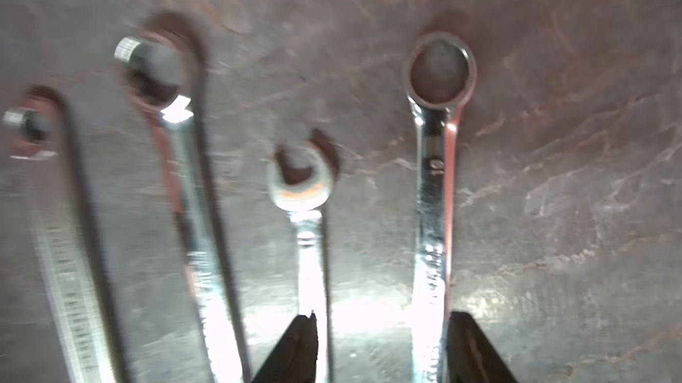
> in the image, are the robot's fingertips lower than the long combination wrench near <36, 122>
yes
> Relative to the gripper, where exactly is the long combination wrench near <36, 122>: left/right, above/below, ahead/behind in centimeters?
left by 16.5 centimeters, up by 2.3 centimeters and forward by 8.6 centimeters
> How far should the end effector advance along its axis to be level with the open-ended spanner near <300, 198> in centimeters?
6.3 centimeters
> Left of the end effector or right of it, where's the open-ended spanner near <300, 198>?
left
